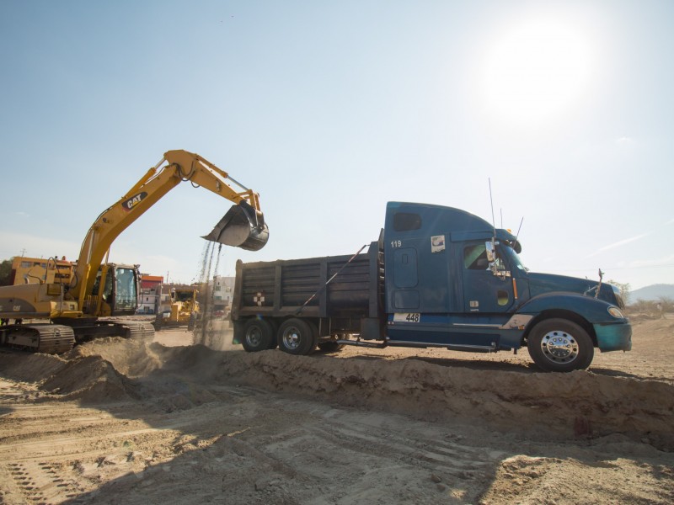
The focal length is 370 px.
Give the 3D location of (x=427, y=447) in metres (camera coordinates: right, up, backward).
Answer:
(1.09, -2.35, -4.42)

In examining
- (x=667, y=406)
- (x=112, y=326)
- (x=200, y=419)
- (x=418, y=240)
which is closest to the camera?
(x=667, y=406)

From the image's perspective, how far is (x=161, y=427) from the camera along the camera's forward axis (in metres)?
5.17

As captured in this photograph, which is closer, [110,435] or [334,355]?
[110,435]

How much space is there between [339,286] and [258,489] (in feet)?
17.0

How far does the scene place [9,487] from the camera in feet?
11.2

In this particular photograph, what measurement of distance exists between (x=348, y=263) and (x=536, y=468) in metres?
5.19

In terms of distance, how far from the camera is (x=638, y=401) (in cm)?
471

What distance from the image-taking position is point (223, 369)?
8555 millimetres

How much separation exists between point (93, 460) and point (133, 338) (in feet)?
28.1

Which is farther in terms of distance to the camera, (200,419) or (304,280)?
(304,280)

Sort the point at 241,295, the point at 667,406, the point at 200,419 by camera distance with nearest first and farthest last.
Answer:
the point at 667,406
the point at 200,419
the point at 241,295

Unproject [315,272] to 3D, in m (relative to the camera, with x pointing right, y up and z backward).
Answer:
(-0.51, -0.47, -8.71)

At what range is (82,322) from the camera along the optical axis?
11.8 metres

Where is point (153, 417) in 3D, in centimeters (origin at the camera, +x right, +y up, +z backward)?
(-289, -260, -578)

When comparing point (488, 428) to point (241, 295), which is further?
point (241, 295)

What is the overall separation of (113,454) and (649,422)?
6455mm

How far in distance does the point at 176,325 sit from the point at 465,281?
2150 cm

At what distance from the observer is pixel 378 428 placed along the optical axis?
5.16 metres

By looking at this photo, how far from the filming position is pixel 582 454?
4090 millimetres

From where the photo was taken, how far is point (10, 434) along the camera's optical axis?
15.9ft

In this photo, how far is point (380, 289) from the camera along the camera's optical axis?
25.8ft

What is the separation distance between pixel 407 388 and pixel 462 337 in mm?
1624
